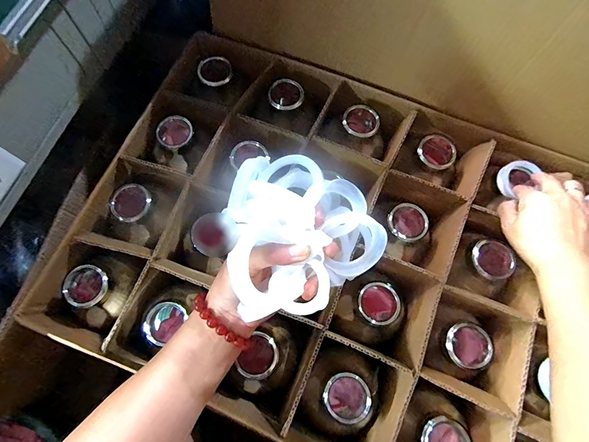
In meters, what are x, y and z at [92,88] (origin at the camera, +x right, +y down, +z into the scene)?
(-0.299, -0.195, 0.484)

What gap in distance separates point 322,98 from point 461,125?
203mm

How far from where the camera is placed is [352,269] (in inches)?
11.85

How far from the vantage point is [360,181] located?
1.584ft

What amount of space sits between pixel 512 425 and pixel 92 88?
0.685 m

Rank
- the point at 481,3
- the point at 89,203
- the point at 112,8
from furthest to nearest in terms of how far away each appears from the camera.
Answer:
the point at 112,8 → the point at 89,203 → the point at 481,3

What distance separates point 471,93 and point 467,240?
7.51 inches

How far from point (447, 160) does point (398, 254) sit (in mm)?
144

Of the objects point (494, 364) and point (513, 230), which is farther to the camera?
point (494, 364)

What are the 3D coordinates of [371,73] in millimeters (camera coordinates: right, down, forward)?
(104, -202, 482)

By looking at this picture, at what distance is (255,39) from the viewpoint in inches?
19.56

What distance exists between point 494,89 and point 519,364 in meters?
0.332

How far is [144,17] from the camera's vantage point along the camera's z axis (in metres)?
0.519

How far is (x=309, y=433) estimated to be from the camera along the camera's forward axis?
439 mm

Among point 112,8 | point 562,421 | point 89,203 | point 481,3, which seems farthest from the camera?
point 112,8

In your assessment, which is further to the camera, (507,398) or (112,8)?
(112,8)

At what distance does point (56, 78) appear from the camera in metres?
0.428

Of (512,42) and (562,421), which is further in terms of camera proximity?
(512,42)

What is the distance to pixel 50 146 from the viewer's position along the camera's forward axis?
46.1 centimetres

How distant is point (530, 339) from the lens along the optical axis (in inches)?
16.49

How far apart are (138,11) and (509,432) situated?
2.402 ft

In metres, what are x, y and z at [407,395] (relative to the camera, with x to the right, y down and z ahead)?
(0.123, 0.192, 0.389)

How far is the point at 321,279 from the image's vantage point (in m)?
0.260
